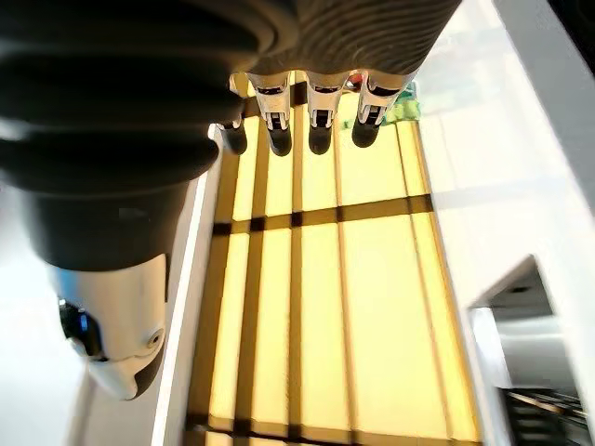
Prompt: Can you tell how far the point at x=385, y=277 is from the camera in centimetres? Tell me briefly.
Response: The depth is 79.7 centimetres.

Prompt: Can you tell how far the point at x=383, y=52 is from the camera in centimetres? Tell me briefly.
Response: The depth is 12.6 centimetres.

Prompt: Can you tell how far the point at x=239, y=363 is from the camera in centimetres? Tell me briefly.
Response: The depth is 81.9 centimetres.

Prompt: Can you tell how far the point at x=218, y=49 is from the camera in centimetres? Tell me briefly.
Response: The depth is 6.1 centimetres.

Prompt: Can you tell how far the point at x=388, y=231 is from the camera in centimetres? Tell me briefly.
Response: The depth is 83.7 centimetres.

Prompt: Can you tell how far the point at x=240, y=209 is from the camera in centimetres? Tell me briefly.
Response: The depth is 100.4 centimetres.

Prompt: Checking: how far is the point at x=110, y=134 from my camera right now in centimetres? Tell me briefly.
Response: Maybe 6.1 centimetres.

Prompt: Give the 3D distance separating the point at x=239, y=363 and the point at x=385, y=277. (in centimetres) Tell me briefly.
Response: My estimate is 46.9 centimetres.

